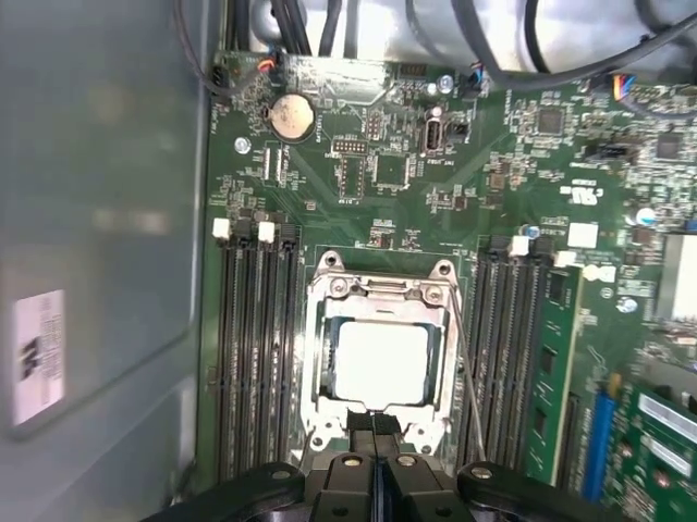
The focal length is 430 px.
* **3D dist the spot at (443, 475) to the seated cpu near (382, 362) (centimetres):** 10.7
* **3D dist the spot at (362, 62) to the spot at (22, 257) (centimetres):** 16.6
* **the seated cpu near (382, 362) depth value (centimetres):** 21.1
* **depth at the spot at (22, 257) (centimetres):** 9.8
